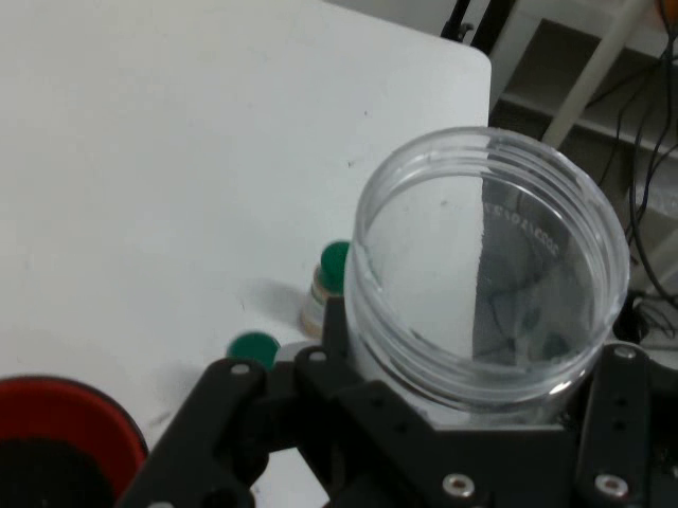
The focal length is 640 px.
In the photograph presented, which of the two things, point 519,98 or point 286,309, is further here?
point 519,98

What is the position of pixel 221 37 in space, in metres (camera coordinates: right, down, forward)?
(-0.134, -0.247, 0.736)

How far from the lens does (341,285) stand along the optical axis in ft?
1.55

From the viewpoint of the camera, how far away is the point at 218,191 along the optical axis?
0.61m

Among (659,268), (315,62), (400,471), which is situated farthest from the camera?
(659,268)

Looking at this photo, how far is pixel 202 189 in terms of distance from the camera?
1.993 feet

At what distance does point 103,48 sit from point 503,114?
45.18 inches

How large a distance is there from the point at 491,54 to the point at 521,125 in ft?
1.17

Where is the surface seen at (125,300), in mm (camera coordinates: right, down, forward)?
(-175, 39, 527)

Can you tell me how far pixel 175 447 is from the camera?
11.1 cm

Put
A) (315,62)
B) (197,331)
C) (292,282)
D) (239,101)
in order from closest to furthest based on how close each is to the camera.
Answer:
(197,331) < (292,282) < (239,101) < (315,62)

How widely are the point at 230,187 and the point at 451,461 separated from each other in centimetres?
54.0

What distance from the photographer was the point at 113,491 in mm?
433

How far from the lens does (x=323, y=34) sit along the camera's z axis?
77.9cm

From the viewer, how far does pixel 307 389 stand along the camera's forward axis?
0.14 meters

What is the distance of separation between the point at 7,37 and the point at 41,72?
6.2cm

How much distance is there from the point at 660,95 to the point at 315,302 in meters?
1.15

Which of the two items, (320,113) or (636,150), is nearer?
(320,113)

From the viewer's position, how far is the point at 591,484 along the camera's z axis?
0.10m

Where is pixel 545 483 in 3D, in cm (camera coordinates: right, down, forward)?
(3.3, 3.7, 10.3)

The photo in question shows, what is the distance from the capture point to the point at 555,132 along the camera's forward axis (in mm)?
1304

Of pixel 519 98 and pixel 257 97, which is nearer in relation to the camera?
pixel 257 97

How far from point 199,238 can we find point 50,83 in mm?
233
